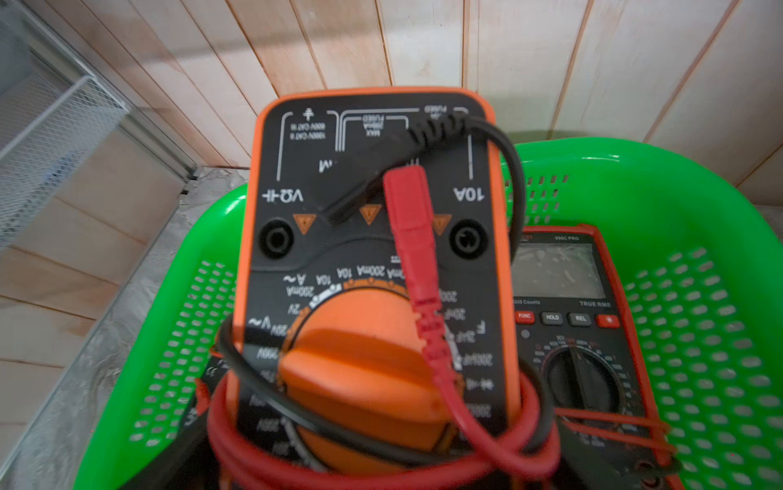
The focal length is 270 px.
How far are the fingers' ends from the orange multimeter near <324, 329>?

0.040 metres

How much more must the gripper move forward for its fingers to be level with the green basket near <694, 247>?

0.073 metres

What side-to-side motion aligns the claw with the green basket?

right: 0.175 metres

